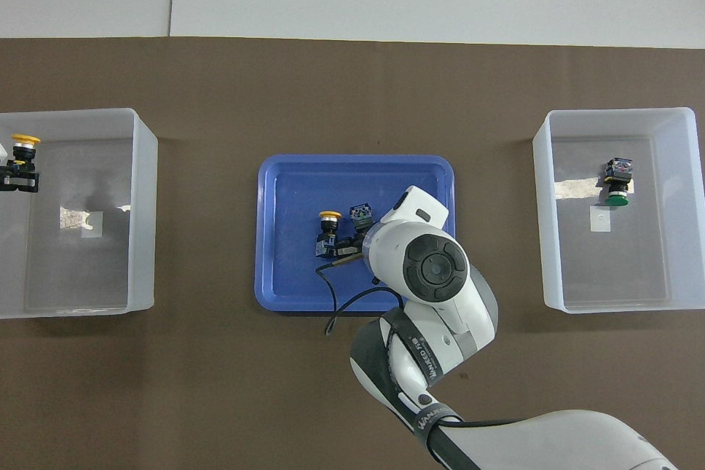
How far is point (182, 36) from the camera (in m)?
0.93
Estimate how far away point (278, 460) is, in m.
0.82
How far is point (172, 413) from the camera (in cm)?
82.9
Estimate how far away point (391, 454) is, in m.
0.83
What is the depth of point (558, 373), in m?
0.85
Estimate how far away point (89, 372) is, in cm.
83.4
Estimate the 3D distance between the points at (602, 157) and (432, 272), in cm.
54.3
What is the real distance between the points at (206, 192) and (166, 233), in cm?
9.9
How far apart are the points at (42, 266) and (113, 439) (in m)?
0.32
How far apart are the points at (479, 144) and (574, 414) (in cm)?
56.9
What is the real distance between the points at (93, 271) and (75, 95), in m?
0.33
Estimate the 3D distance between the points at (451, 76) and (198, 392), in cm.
71.8
